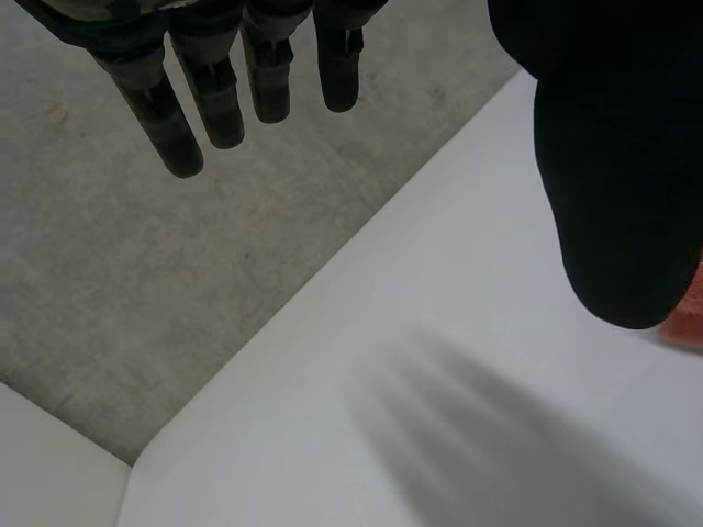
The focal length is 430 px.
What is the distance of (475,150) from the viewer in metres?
0.608

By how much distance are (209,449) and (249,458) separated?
10.6cm

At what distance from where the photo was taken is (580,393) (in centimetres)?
22.6

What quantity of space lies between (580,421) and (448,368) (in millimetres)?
105

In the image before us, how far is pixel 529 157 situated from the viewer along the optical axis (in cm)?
46.6

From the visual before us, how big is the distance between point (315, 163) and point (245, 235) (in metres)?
0.160

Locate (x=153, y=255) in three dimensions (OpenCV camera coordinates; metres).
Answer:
(-0.295, -0.018, 0.635)

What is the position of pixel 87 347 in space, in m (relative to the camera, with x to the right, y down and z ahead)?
(-0.389, 0.118, 0.627)

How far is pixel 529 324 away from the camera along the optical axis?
0.286 m

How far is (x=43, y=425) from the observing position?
0.584m

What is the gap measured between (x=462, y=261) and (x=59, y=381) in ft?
1.963

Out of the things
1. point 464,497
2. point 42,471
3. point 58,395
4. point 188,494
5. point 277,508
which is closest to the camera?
point 464,497

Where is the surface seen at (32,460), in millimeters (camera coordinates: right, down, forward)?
(-394, 238, 526)

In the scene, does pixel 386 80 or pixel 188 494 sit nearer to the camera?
pixel 188 494

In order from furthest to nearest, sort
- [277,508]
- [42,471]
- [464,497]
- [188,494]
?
[42,471] > [188,494] > [277,508] > [464,497]

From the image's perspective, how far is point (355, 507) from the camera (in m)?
0.273

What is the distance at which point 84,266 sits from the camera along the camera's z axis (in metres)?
0.608

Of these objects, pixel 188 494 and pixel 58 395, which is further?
pixel 58 395

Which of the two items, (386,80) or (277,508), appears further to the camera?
(386,80)

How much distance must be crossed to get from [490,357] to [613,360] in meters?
0.078

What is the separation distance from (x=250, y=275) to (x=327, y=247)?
0.434 ft

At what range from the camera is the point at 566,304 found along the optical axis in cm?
27.7

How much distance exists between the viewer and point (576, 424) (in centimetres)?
21.6
